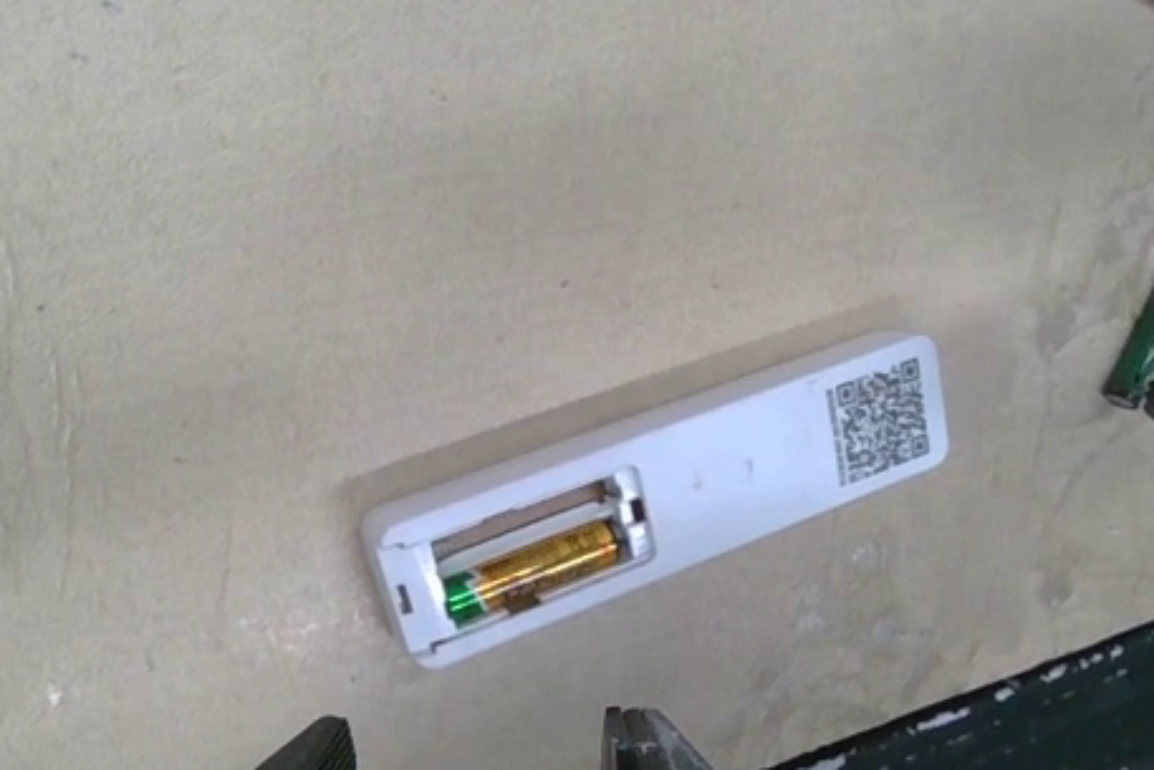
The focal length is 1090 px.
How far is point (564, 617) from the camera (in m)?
0.272
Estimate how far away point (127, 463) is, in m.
0.224
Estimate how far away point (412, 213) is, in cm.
23.5
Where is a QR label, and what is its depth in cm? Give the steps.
Position in the image: (877, 402)
Edge pixels: (865, 377), (893, 466)
Apparent size = √((893 − 865)² + (466 − 377)²) = 93 px
True size ≈ 2.4 cm
Distance = focal length × true size ÷ apparent size = 1090 × 2.4 ÷ 93 = 28.1 cm
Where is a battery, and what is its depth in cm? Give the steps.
Position in the image: (506, 584)
Edge pixels: (448, 608), (617, 540)
Apparent size = √((617 − 448)² + (608 − 540)²) = 182 px
True size ≈ 4.2 cm
Distance = focal length × true size ÷ apparent size = 1090 × 4.2 ÷ 182 = 25.2 cm
